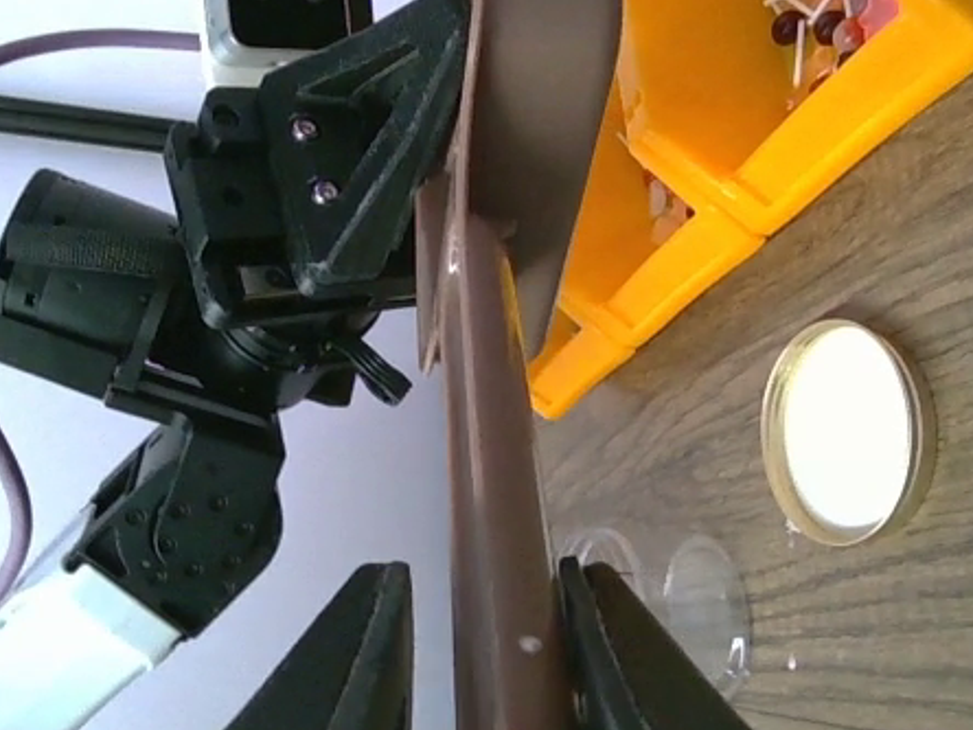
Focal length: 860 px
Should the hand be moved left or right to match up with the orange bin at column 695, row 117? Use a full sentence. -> The lateral correction needed for the orange bin at column 695, row 117 is to the right.
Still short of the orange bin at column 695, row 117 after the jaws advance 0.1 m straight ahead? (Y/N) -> Y
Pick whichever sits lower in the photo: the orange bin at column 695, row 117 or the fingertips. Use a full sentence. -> In the photo, the fingertips appear lower than the orange bin at column 695, row 117.
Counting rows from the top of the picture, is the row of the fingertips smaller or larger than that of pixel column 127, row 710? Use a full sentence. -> The row number is smaller for the fingertips.
